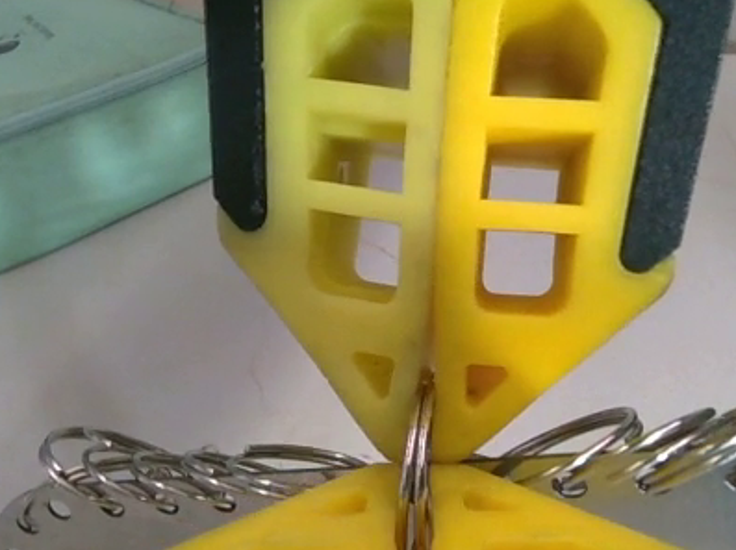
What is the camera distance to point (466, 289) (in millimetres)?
81

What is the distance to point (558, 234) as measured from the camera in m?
0.080

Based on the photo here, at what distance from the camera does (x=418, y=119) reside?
0.075m

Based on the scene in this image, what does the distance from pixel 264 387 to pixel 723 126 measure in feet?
1.158

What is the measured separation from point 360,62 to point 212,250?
35.6 cm

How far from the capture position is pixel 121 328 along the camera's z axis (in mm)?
382

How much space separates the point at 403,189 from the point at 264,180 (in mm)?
15

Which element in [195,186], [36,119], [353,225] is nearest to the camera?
[353,225]

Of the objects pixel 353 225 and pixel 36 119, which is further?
pixel 36 119

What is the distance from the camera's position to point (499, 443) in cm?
30.0

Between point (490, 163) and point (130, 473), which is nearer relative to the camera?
point (490, 163)

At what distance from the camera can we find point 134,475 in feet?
0.367

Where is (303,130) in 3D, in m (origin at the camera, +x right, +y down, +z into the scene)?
(-0.007, -0.016, 0.078)

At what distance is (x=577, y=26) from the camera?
71 mm

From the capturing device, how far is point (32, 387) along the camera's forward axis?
1.162 feet

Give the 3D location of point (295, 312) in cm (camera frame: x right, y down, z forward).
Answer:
(-0.8, 0.4, 8.6)

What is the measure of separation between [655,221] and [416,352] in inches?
1.19

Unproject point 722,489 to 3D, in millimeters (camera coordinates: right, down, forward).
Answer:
(42, 26, 87)

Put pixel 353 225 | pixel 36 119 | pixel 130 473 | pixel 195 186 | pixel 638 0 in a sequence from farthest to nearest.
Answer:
pixel 195 186, pixel 36 119, pixel 130 473, pixel 353 225, pixel 638 0

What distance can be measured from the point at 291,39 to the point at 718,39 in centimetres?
4.2

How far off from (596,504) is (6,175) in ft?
1.286

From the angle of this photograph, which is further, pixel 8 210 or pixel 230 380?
pixel 8 210

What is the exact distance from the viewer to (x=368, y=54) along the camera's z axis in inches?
3.20
